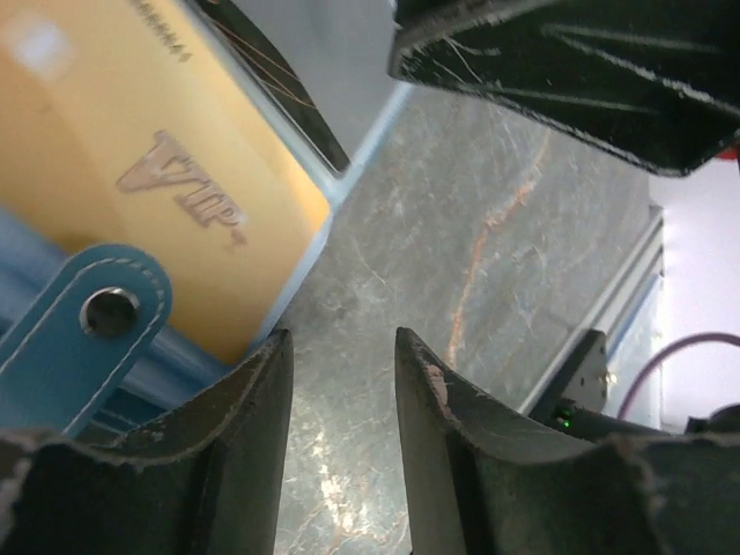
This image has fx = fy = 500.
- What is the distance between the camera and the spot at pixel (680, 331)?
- 55 centimeters
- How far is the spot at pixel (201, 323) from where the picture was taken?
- 12 centimeters
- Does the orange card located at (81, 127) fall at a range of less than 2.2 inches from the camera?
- No
